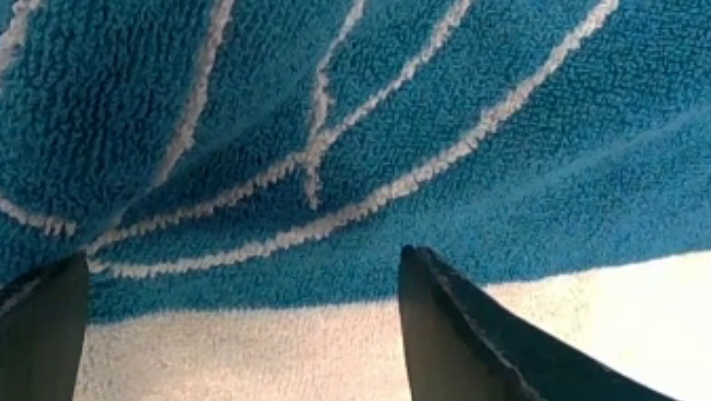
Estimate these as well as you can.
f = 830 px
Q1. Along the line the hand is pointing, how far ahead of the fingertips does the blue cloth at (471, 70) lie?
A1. Around 0.029 metres to go.

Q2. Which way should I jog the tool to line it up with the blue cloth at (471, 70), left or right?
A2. I'm going with right.

